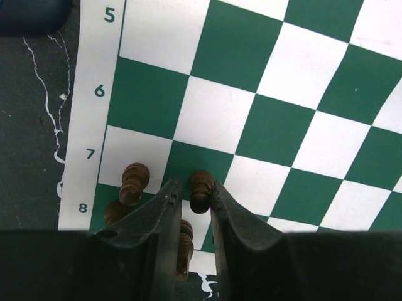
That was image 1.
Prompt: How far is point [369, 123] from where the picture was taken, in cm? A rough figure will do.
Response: Around 16 centimetres

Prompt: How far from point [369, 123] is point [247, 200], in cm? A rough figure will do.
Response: Around 9 centimetres

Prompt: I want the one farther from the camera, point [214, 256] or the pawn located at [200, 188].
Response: Point [214, 256]

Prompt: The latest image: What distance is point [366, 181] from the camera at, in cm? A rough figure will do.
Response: Around 17 centimetres

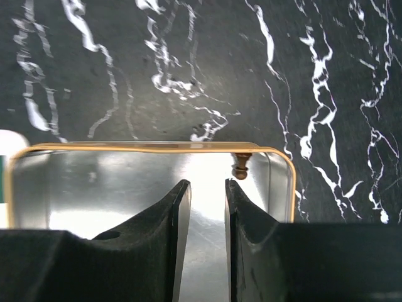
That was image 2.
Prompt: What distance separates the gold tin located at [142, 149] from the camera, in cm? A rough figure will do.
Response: Around 17 centimetres

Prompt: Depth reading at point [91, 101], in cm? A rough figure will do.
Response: Around 22 centimetres

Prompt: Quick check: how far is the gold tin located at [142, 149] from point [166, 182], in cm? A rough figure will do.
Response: Around 6 centimetres

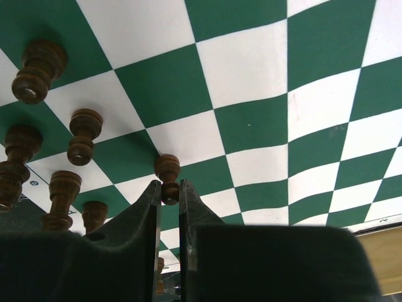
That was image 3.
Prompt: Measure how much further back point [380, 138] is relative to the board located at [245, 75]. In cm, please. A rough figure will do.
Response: Around 5 centimetres

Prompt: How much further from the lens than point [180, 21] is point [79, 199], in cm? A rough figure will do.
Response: Around 7 centimetres

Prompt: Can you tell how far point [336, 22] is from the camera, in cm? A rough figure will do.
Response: Around 12 centimetres

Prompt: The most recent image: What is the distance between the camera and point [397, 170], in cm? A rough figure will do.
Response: Around 21 centimetres

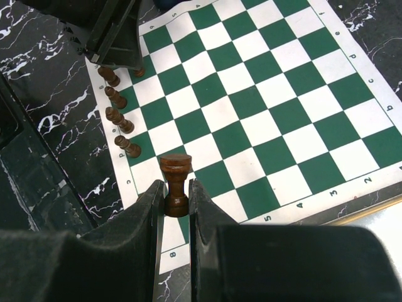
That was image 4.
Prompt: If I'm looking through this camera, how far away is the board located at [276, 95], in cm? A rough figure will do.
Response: Around 33 centimetres

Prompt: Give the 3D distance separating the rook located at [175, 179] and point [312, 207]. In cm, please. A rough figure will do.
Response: Around 20 centimetres

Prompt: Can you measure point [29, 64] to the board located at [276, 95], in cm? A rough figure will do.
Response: Around 38 centimetres

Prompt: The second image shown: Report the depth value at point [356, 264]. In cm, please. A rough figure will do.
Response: Around 3 centimetres

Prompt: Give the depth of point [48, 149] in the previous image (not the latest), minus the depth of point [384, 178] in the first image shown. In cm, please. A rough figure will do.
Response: -3 centimetres

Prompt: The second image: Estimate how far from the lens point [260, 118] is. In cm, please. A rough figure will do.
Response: Around 24 centimetres

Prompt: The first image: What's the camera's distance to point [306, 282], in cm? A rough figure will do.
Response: Around 3 centimetres

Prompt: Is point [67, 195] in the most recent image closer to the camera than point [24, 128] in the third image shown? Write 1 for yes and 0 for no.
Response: 0

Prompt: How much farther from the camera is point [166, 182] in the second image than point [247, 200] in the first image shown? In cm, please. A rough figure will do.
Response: 6 centimetres

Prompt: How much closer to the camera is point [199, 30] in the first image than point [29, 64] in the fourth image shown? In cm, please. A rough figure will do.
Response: 29 centimetres

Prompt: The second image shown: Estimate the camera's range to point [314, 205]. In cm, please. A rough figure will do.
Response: Around 25 centimetres

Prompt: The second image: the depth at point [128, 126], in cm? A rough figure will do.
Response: Around 23 centimetres

